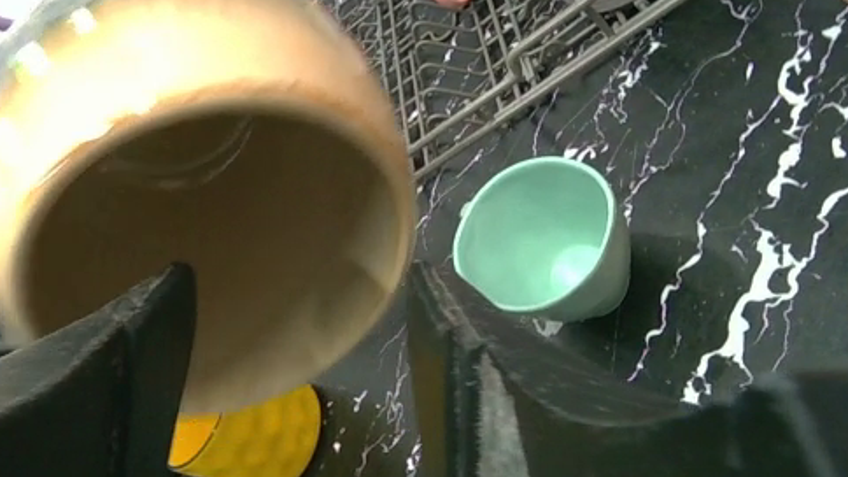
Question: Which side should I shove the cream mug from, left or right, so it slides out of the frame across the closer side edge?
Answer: right

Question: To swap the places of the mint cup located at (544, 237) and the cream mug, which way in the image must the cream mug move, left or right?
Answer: right

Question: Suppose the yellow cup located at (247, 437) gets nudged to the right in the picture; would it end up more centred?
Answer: yes

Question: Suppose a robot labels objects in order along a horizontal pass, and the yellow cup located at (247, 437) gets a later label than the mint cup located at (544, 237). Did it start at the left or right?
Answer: right

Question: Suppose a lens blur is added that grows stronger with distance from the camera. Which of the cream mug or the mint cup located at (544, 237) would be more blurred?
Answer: the mint cup

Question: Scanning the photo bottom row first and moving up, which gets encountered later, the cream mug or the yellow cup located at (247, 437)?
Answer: the cream mug

